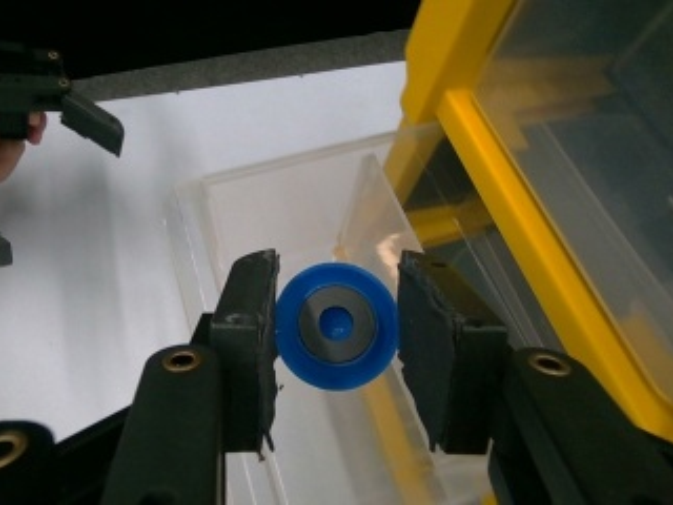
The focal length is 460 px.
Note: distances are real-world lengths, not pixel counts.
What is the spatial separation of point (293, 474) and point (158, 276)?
0.562 ft

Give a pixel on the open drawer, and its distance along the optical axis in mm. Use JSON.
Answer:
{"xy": [268, 211], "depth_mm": 183}

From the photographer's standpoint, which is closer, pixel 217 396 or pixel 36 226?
pixel 217 396

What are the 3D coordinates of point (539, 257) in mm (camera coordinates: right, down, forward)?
(58, 2, 139)

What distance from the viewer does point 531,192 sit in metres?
0.148

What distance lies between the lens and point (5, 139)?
0.876 feet

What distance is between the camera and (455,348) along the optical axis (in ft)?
0.235

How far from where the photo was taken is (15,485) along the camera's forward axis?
0.046 meters

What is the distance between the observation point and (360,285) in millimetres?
91

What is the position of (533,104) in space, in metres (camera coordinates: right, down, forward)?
(0.059, -0.045, 0.144)

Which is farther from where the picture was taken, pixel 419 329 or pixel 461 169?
pixel 461 169

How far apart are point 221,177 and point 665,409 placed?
14.1 centimetres

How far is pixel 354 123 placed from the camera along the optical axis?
445mm

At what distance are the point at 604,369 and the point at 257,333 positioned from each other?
0.101m

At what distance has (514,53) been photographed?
14.8 centimetres

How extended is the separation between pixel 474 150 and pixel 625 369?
0.256ft

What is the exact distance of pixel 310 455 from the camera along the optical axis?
302 millimetres

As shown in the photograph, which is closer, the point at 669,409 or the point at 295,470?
the point at 669,409

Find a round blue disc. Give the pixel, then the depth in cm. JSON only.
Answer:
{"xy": [335, 325], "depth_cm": 8.9}
